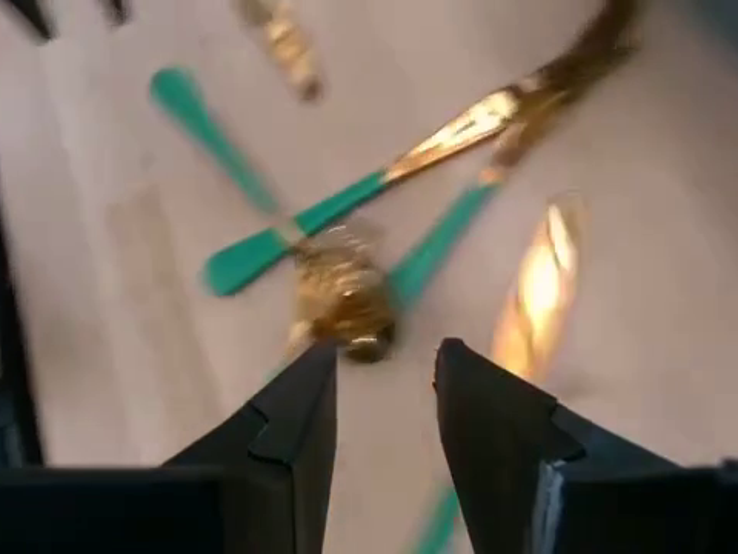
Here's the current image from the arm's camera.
For this frame, decide whether the end effector is aligned with the gold spoon bowl at (345, 308) to within 30 mm. (yes/no)
No
After a 50 mm push forward along its pointing axis, is the end effector still shy of the gold spoon bowl at (345, 308)? (yes/no)
Yes
